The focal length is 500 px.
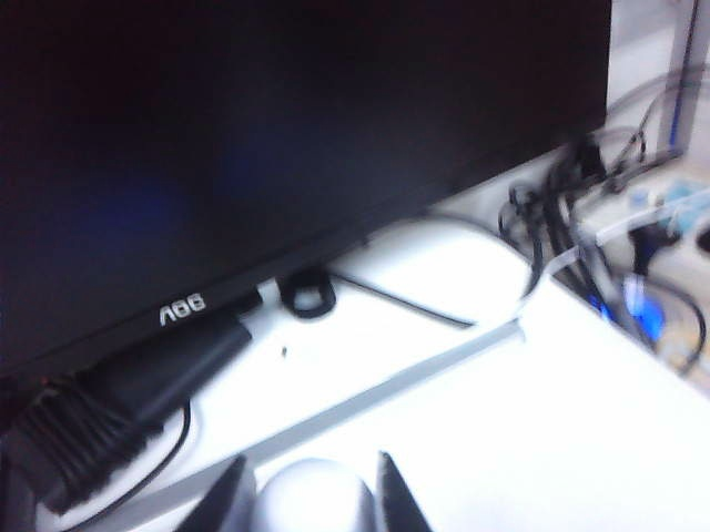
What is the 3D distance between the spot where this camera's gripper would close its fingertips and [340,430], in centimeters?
19.8

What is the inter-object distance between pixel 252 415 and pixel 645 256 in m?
0.303

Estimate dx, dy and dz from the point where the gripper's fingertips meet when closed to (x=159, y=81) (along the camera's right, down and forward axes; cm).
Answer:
(-7.1, -11.1, 10.3)

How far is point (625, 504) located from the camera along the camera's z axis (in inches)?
9.09

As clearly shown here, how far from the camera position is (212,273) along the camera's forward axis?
0.257m

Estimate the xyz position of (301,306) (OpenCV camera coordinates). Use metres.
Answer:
(-0.046, 0.029, 0.366)

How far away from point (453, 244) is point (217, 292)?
19.8 centimetres

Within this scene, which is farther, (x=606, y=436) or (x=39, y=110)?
(x=606, y=436)

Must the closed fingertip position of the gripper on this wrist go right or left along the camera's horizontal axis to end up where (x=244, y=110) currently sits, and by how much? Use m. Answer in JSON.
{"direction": "left", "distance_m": 0.042}

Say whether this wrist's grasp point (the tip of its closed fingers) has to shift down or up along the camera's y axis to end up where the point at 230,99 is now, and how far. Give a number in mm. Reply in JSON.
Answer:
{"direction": "up", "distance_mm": 109}

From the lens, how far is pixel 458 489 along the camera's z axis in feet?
0.827

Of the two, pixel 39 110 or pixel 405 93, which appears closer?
pixel 39 110

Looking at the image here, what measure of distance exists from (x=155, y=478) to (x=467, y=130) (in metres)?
0.263

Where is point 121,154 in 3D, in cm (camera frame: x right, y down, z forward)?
(-10.0, -4.6, 20.7)

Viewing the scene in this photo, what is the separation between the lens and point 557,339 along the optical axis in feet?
1.010

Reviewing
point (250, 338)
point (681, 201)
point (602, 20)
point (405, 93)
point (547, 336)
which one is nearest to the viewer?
point (405, 93)

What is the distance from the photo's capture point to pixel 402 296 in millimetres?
363

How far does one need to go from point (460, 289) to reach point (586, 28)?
0.573ft

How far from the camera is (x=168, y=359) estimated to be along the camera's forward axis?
0.321m

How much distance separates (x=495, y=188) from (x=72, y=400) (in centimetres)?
35.7

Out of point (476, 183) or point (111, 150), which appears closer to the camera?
point (111, 150)

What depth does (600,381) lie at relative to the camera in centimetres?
28.0

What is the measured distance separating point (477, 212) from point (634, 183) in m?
0.137

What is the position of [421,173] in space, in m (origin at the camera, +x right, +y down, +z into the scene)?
(0.031, -0.052, 0.277)

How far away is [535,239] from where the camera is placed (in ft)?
1.211

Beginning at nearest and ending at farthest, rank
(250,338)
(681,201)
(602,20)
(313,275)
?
(602,20) < (250,338) < (313,275) < (681,201)

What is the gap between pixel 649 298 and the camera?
381 mm
